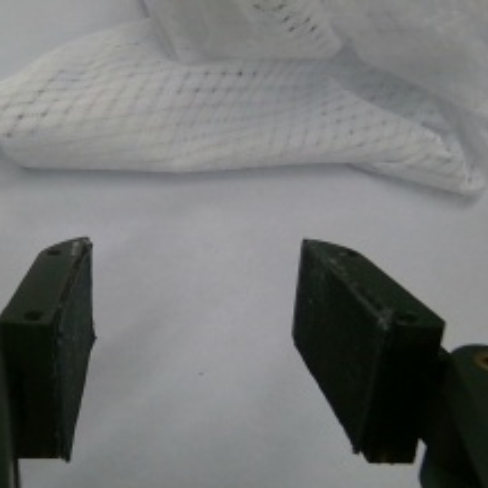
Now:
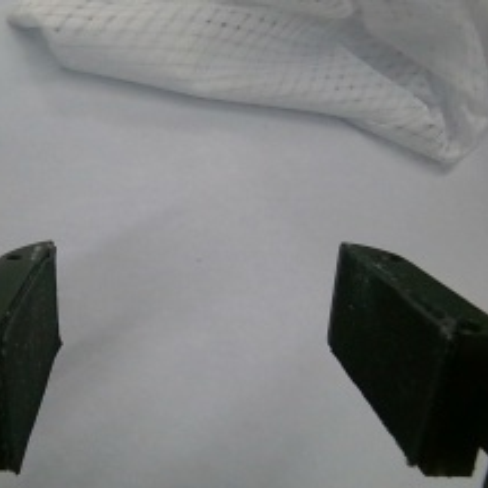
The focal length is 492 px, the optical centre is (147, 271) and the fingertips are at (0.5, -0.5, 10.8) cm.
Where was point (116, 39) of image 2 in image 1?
[77, 131]
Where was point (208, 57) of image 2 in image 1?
[185, 128]
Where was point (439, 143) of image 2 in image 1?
[460, 176]
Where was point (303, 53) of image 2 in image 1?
[293, 97]
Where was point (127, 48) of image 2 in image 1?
[92, 138]
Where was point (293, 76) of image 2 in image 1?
[284, 131]
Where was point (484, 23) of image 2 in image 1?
out of view
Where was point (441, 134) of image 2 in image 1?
[461, 166]
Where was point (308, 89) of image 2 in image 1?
[303, 143]
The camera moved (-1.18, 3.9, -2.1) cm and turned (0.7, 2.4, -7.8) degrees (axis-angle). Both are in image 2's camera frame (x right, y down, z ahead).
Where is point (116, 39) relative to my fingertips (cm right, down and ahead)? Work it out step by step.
In image 1: (77, 131)
Lens distortion: small
Without the rotation = (77, 131) rotated by (-0.7, -2.4, 7.8) degrees = (76, 127)
Parallax in y = 127 − 39 = 88 px
Pixels from centre = 127 − 271 = -144 px
Depth = (focal length × move down − pixels from centre × move ahead) ÷ parallax = (492 × 3.9 − (-144) × (-2.1)) ÷ 88 = (1918.8 − 302.4) ÷ 88 = 1616.4 ÷ 88 = 18.4 cm
Right of the camera = (x − centre x) × depth ÷ focal length = (116 − 147) × 18.4 ÷ 492 = -1.2 cm
Down from the camera = (y − centre y) × depth ÷ focal length = (39 − 271) × 18.4 ÷ 492 = -8.7 cm
Offset = (right, down, depth) − fingertips = (-1.2, -8.7, 18.4) − (0.5, -0.5, 10.8) = (-1.7, -8.2, 7.6) cm
Between the fingers? no
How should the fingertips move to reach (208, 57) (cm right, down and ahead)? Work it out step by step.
In image 1: (185, 128)
Lens distortion: small
Without the rotation = (185, 128) rotated by (-0.7, -2.4, 7.8) degrees = (183, 140)
Parallax in y = 140 − 57 = 83 px
Pixels from centre = 140 − 271 = -131 px
Depth = (focal length × move down − pixels from centre × move ahead) ÷ parallax = (492 × 3.9 − (-131) × (-2.1)) ÷ 83 = (1918.8 − 275.1) ÷ 83 = 1643.7 ÷ 83 = 19.8 cm
Right of the camera = (x − centre x) × depth ÷ focal length = (208 − 147) × 19.8 ÷ 492 = 2.5 cm
Down from the camera = (y − centre y) × depth ÷ focal length = (57 − 271) × 19.8 ÷ 492 = -8.6 cm
Offset = (right, down, depth) − fingertips = (2.5, -8.6, 19.8) − (0.5, -0.5, 10.8) = (2.0, -8.1, 9.0) cm
Between the fingers? no
